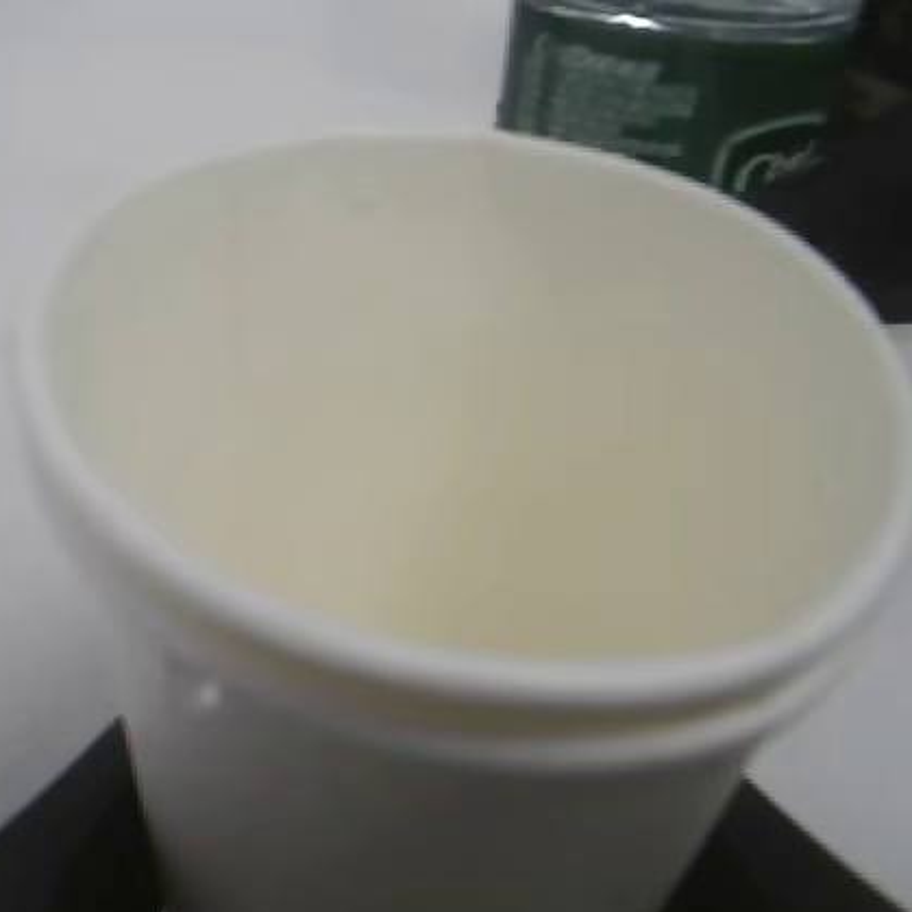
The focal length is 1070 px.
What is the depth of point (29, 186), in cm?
27.8
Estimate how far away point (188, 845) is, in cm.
8.6
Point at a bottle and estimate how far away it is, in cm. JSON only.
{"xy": [712, 92], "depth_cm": 16.0}
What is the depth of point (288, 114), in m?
0.34
